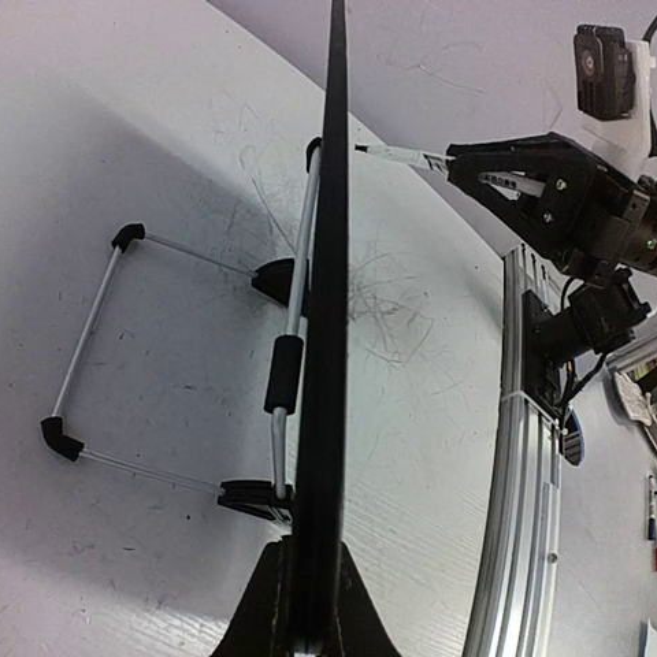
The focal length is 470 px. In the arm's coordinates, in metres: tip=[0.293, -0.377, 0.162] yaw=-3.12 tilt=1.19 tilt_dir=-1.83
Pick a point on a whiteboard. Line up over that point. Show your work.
Whiteboard: pixel (411, 397)
Where the gripper would land: (133, 582)
Gap right in the picture ~ 0.204 m
Gap up in the picture ~ 0.166 m
Picture right, in the arm's axes = (cos(yaw), sin(yaw)) = (cos(-3.12), sin(-3.12)) = (-1.000, -0.022)
Picture up, in the arm's axes = (-sin(yaw), cos(yaw)) = (0.022, -1.000)
Move = gap right * picture right + gap up * picture up = 0.204 * (-1.000, -0.022) + 0.166 * (0.022, -1.000) = (-0.200, -0.170) m
New position = tip + move = (0.293, -0.377) + (-0.200, -0.170) = (0.093, -0.547) m
Length of the move = sqrt((-0.200)**2 + (-0.170)**2) = 0.262 m
Already lined up (within 0.02 m)? 0.262 >= 0.02, so no
